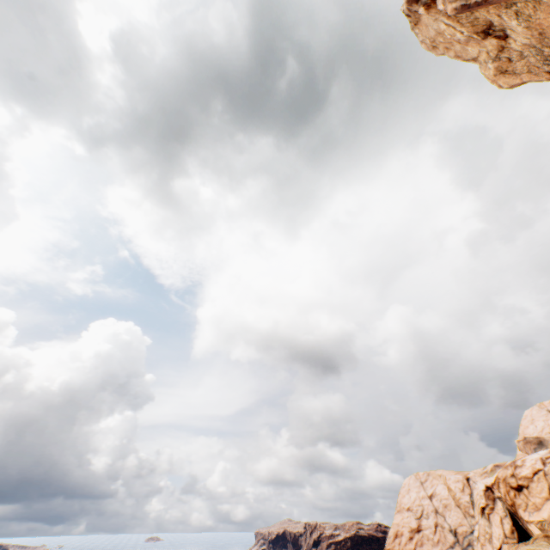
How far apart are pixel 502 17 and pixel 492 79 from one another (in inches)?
201

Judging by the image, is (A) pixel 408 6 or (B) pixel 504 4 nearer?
(B) pixel 504 4

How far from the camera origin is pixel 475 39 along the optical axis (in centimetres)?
1554

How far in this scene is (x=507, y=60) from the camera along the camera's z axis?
15.5 metres

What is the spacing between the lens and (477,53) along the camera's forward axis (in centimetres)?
1680

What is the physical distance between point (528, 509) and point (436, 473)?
37.0m

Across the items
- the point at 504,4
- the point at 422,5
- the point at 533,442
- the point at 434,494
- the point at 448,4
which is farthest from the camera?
the point at 434,494

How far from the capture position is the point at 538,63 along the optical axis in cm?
1391

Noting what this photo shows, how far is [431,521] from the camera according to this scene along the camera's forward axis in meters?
71.9

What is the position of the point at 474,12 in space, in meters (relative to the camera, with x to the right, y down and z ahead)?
(10.15, -13.34, 13.97)

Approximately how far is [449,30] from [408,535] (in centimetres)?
10401

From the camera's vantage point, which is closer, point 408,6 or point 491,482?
point 408,6

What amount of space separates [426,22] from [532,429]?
92.3m

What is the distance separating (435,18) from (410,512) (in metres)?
105

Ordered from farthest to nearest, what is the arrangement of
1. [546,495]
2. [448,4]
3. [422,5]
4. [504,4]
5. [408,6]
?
[546,495]
[408,6]
[422,5]
[504,4]
[448,4]

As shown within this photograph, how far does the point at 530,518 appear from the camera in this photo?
45.5m

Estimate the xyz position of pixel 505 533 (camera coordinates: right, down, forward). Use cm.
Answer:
(4122, 4613, 4912)

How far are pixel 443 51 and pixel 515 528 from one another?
74893 mm

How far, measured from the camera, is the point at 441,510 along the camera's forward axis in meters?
71.9

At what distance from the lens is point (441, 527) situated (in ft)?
228

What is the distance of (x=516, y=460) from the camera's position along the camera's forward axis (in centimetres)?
5125

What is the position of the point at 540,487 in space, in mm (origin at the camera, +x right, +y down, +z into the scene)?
(45004, 35989, 46531)

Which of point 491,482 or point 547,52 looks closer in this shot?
point 547,52
